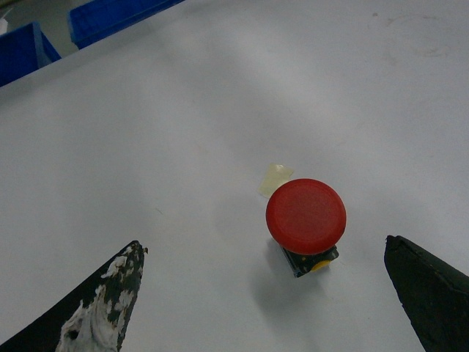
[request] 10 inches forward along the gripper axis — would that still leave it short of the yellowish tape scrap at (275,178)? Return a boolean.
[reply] false
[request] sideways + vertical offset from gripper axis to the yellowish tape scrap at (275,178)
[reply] right: 1.8 centimeters, then down: 4.6 centimeters
